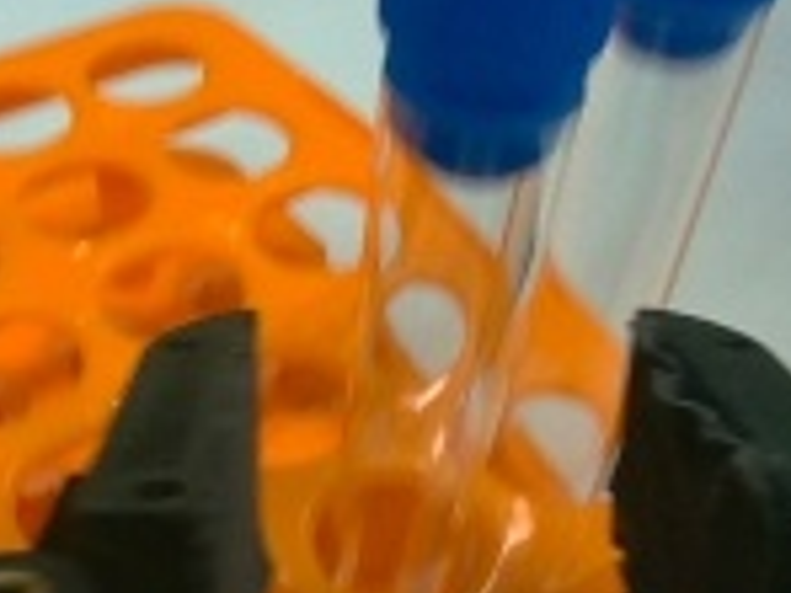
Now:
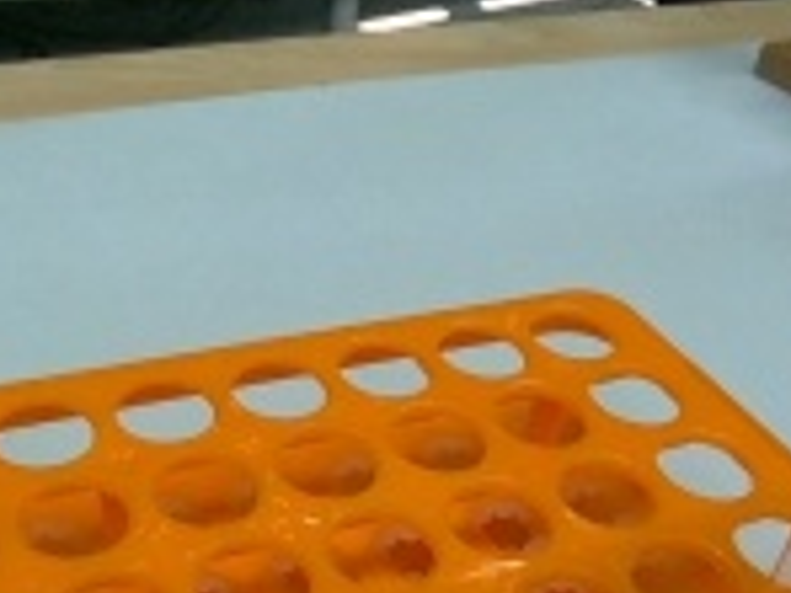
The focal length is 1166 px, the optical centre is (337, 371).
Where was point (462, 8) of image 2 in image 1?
out of view
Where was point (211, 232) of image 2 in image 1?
out of view
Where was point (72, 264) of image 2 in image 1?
out of view
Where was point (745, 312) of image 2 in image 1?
hidden
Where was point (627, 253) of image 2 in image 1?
out of view
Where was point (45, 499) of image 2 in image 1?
out of view
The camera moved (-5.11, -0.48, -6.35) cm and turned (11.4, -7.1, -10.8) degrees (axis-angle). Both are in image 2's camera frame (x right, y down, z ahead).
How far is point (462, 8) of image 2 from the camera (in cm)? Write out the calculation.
In image 1: out of view, so can't triangulate
Estimated depth ~ 239.8 cm
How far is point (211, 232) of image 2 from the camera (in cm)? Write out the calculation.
In image 1: out of view, so can't triangulate
Estimated depth ~ 36.4 cm
